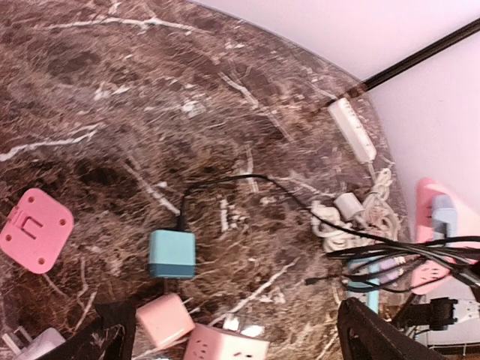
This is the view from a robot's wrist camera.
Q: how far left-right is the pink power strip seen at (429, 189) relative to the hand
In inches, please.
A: 8.2 in to the right, roughly.
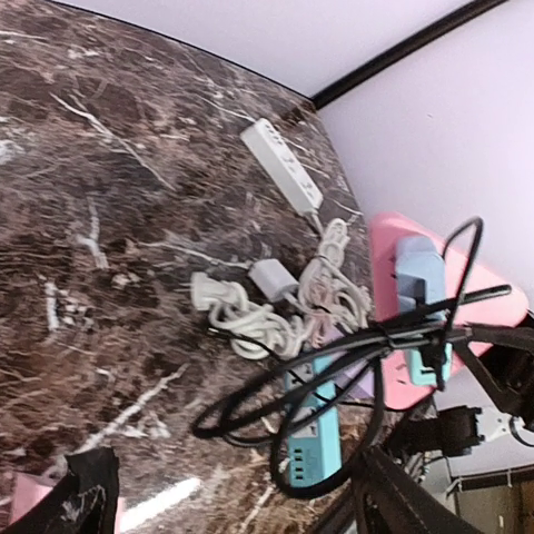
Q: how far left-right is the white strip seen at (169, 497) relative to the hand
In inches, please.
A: 2.2 in to the left, roughly.
